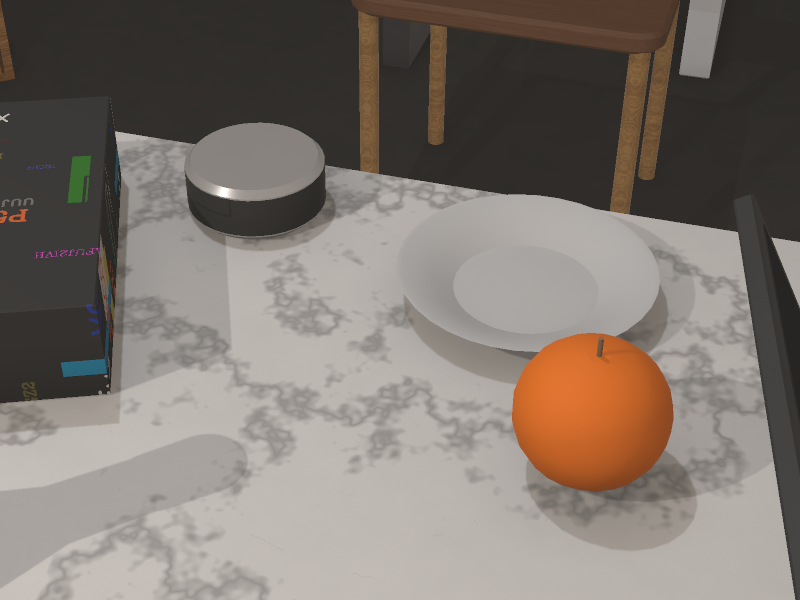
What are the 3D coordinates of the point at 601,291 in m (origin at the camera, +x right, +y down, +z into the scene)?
(0.114, -0.005, 0.762)

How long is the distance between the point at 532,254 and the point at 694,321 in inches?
4.05

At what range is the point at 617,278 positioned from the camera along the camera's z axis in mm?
763

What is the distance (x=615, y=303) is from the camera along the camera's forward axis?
2.443 ft

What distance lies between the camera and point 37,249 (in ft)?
2.285

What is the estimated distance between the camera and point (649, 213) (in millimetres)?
2251

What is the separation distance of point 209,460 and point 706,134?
76.56 inches

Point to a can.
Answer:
(255, 180)

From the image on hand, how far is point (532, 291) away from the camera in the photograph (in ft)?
2.502

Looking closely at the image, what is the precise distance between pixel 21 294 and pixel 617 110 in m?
1.976

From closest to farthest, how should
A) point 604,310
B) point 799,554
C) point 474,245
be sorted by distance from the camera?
point 799,554
point 604,310
point 474,245

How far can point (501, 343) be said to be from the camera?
705mm

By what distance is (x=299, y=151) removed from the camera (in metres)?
0.820

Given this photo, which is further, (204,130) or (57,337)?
(204,130)

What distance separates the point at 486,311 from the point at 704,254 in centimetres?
14.6

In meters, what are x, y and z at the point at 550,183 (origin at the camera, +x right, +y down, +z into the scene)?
(0.259, -0.200, 2.320)

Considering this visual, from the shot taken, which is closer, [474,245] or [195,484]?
[195,484]

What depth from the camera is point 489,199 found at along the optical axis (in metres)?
0.810
